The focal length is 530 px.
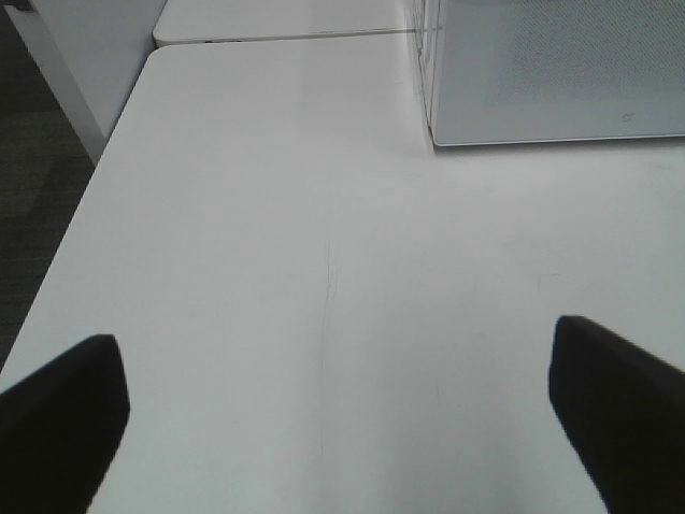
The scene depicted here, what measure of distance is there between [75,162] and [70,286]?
148.2 centimetres

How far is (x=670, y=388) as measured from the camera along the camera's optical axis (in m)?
0.088

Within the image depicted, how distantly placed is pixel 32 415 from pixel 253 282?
1.218 ft

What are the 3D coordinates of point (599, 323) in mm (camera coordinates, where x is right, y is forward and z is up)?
(195, 410, -50)

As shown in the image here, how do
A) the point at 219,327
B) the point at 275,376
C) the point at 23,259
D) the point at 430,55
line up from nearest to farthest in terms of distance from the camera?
the point at 275,376
the point at 219,327
the point at 430,55
the point at 23,259

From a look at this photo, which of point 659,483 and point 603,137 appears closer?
point 659,483

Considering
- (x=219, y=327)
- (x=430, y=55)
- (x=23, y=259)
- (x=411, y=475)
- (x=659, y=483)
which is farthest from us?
(x=23, y=259)

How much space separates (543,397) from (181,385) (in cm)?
26.2

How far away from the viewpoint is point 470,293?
1.428 feet

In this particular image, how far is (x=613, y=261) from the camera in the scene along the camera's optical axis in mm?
443

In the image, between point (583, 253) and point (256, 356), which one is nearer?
point (256, 356)

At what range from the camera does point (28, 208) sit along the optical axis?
1641mm

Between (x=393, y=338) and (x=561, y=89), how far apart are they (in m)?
0.273

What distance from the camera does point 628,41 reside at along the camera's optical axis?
0.439 meters

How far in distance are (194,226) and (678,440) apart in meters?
0.468

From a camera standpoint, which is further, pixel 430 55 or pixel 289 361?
pixel 430 55

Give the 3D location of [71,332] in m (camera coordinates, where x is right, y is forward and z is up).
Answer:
(-0.222, 0.441, -0.062)

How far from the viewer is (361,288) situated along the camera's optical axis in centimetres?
44.6

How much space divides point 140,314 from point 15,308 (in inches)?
46.47

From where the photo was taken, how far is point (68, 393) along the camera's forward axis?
0.323 ft

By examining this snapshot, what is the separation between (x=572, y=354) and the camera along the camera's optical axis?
0.369ft

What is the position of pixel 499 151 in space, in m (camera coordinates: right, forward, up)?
(0.160, 0.538, 0.108)

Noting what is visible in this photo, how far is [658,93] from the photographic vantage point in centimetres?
47.8
